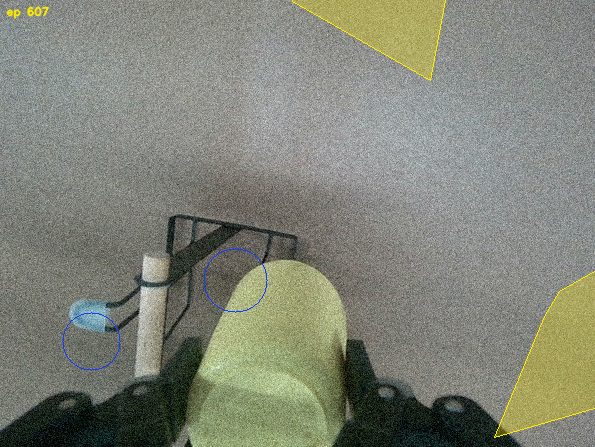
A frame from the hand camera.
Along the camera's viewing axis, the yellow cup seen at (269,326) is 5 inches out.
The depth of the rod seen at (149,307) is 9 inches.
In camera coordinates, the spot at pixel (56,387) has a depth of 17 inches.
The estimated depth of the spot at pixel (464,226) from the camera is 14 inches.
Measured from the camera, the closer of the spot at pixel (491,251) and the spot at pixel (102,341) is the spot at pixel (491,251).
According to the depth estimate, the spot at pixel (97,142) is 14 inches from the camera.
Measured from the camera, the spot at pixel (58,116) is 14 inches away.
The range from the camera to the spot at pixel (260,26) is 13 inches.
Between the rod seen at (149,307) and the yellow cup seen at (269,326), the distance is 5 inches.
